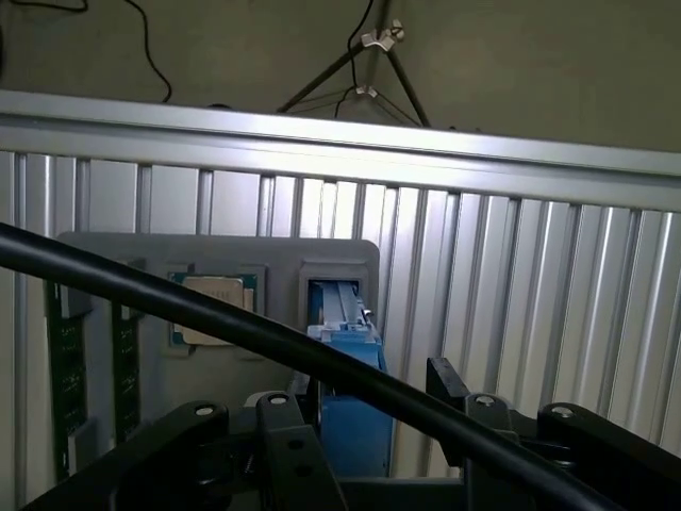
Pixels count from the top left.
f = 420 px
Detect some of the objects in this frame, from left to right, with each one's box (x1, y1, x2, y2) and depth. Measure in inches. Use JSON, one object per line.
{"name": "green ram module", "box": [45, 282, 87, 481], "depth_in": 9.9}
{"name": "green ram module", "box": [111, 303, 140, 445], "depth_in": 10.1}
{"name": "black tripod", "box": [277, 20, 431, 127], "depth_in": 27.8}

